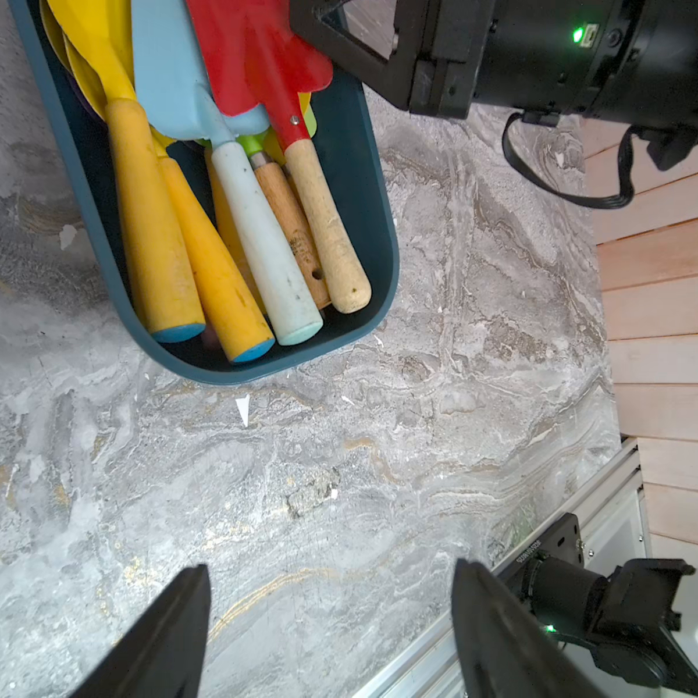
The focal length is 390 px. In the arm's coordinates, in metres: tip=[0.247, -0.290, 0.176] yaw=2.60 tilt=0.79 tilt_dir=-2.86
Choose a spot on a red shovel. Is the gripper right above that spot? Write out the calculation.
Red shovel: at (262, 55)
Where the gripper would land: (176, 469)
Error right in the image ≈ 0.022 m
Error up in the image ≈ 0.201 m
Image right, in the arm's axes = (cos(yaw), sin(yaw)) = (cos(2.60), sin(2.60)) = (-0.857, 0.516)
Image up, in the arm's axes = (-sin(yaw), cos(yaw)) = (-0.516, -0.857)
Move = error right × image right + error up × image up = 0.022 × (-0.857, 0.516) + 0.201 × (-0.516, -0.857) = (-0.123, -0.161) m
Target = tip + move = (0.247, -0.290) + (-0.123, -0.161) = (0.124, -0.451) m
Length of the move = √((-0.123)² + (-0.161)²) = 0.203 m
Lined up (within 0.02 m)? 0.203 ≥ 0.02, so no
